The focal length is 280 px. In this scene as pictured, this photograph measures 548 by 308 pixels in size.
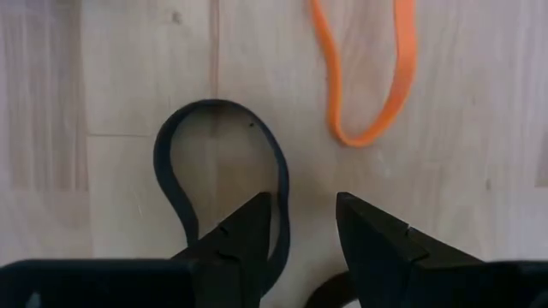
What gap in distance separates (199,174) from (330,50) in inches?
2.56

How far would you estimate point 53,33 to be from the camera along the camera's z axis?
9.0cm

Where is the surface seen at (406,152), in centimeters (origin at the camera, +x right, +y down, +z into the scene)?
(5.2, -0.1, 10.9)

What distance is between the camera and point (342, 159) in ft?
0.349

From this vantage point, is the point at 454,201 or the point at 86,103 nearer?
the point at 86,103

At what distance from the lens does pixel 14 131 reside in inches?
3.63

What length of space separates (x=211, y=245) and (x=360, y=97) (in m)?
0.075

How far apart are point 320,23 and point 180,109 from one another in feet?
0.190

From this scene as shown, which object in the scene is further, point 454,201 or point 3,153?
point 454,201

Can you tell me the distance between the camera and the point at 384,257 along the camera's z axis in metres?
0.068

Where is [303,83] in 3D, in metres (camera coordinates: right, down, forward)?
(0.010, -0.026, 0.101)

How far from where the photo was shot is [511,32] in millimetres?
107

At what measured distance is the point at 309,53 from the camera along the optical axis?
10.0 centimetres

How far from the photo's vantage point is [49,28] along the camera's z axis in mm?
90

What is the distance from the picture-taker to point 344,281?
0.366ft

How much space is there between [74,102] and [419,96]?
0.409ft

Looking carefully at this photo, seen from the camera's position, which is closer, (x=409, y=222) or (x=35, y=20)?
(x=35, y=20)
